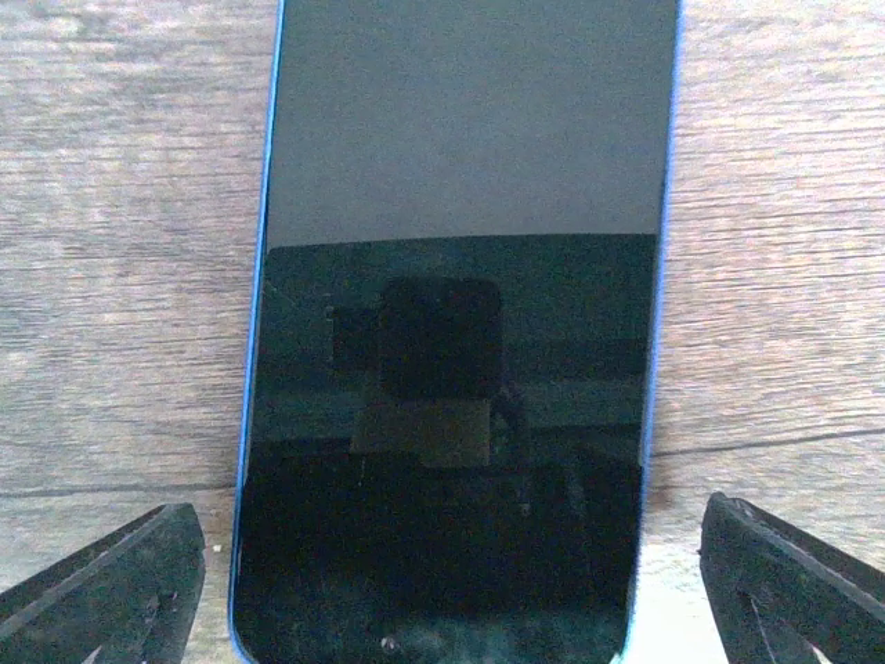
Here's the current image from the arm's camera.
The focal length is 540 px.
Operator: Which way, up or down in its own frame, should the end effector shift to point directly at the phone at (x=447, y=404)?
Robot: up
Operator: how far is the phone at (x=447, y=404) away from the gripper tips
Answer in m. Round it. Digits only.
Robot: 0.02
